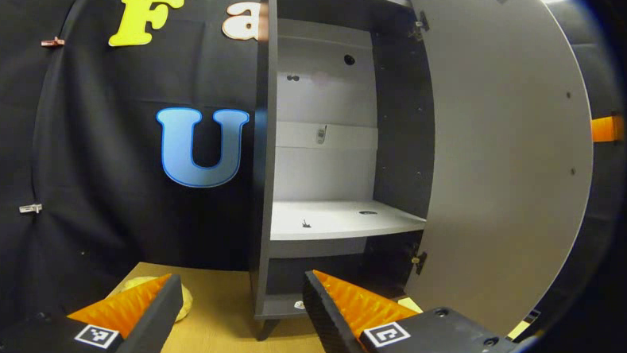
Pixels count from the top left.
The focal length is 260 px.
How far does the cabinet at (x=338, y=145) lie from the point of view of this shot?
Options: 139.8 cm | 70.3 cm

70.3 cm

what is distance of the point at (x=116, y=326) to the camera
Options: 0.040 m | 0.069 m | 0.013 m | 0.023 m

0.069 m

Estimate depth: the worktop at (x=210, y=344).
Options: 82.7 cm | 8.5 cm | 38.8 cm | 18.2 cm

38.8 cm

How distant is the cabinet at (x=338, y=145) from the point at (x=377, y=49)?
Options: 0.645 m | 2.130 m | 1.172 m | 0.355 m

0.355 m

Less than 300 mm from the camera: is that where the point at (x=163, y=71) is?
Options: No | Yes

No

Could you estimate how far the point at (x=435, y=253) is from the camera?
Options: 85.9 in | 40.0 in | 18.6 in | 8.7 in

18.6 in

